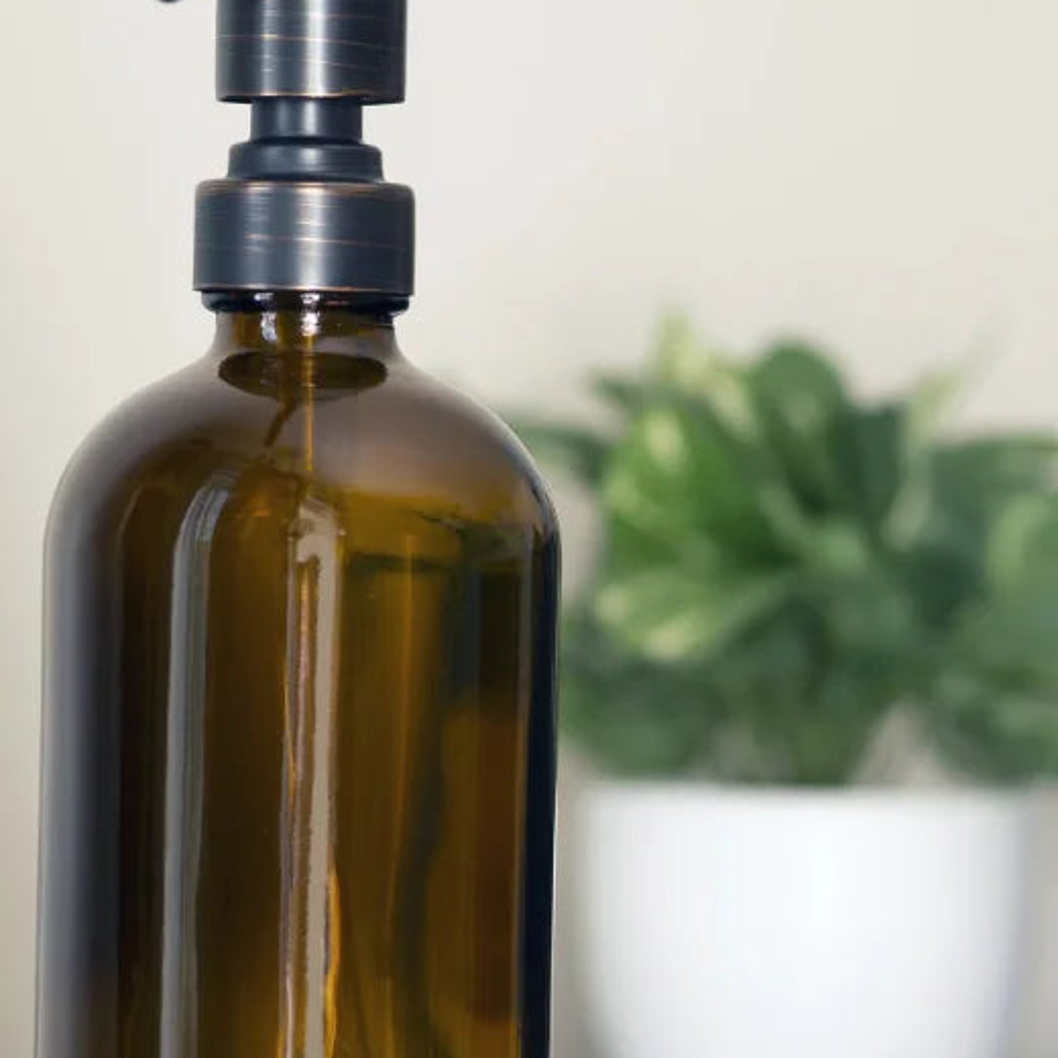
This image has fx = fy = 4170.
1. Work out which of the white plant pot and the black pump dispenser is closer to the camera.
Looks like the black pump dispenser.
